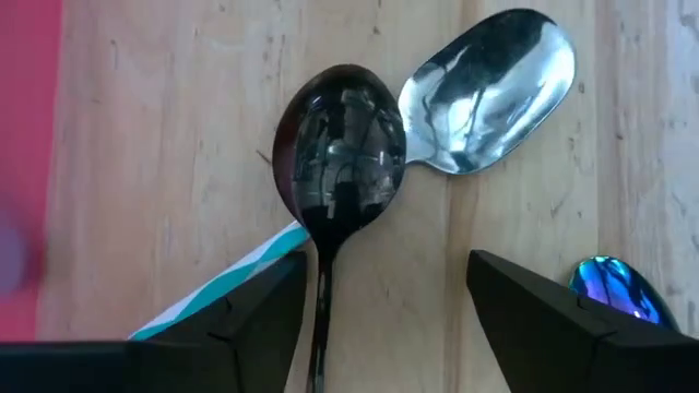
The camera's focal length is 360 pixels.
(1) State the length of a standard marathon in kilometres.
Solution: About 42.2 kilometres
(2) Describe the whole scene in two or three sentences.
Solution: A shiny black spoon and a silver spoon lie on a light wooden surface, with a teal-and-white striped strip partly beneath the black one. A shiny blue and purple object, possibly another spoon, is partly hidden at the right, and a pinkish-red area runs along the left edge. Two dark gripper fingers reach in from the bottom.
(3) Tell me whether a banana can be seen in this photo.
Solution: No, there isn't one.
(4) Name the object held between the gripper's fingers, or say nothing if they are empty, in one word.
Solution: Nothing
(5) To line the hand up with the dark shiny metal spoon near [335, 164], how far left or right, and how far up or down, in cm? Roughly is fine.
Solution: left 1 and up 3
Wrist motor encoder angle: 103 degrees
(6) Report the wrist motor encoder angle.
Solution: 103 degrees
